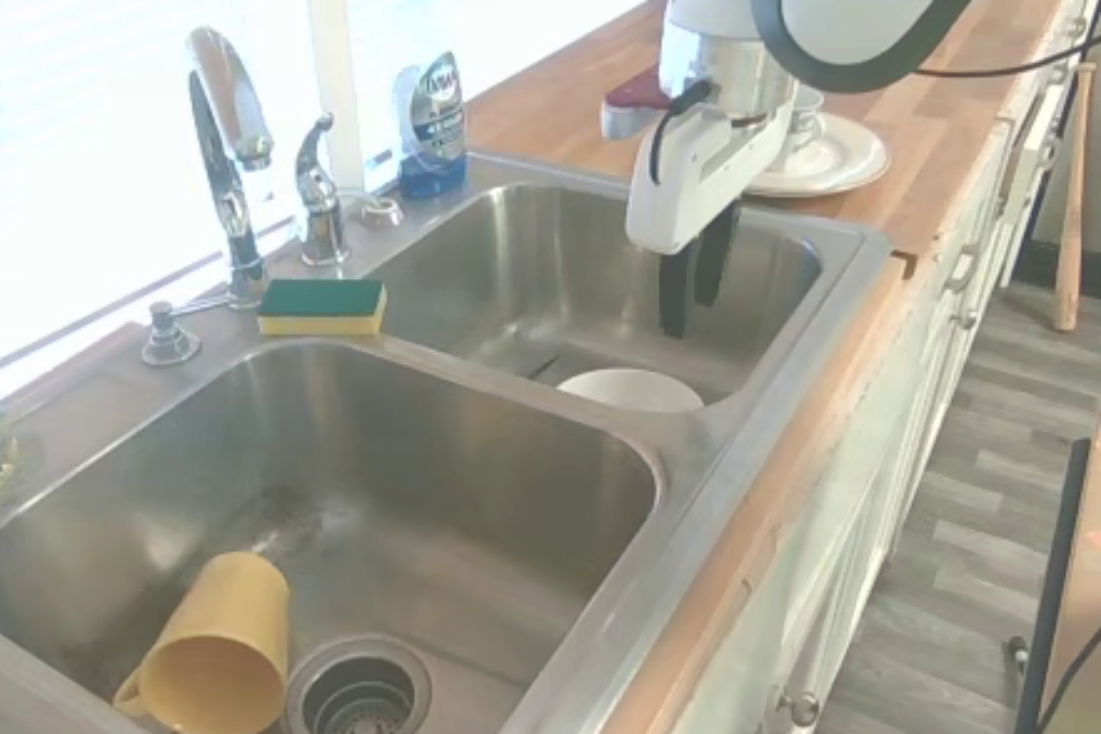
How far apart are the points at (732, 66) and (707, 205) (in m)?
0.09
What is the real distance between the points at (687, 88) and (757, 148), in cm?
10.8
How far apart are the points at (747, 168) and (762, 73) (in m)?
0.10
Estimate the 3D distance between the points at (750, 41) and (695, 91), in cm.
4.3
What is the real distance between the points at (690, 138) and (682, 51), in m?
0.06
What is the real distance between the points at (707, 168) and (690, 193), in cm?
3.2
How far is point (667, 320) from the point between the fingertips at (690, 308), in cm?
3.7
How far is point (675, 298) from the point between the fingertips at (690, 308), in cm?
5.0
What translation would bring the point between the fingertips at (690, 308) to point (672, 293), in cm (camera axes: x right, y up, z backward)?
-2.2, 0.9, 4.8
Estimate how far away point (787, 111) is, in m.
0.73
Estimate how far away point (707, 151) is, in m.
0.62
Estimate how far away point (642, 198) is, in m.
0.62
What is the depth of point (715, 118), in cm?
62.4
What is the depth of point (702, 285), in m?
0.78
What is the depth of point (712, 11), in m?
0.60
